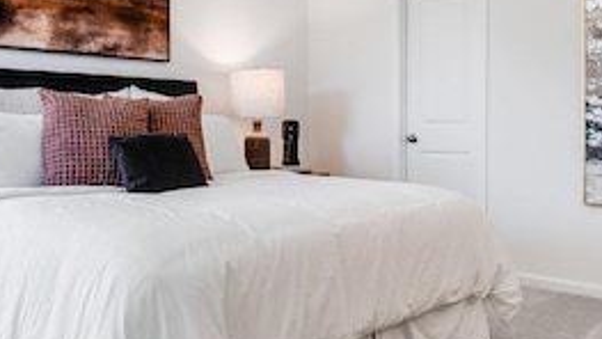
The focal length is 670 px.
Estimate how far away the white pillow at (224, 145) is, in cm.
371.7
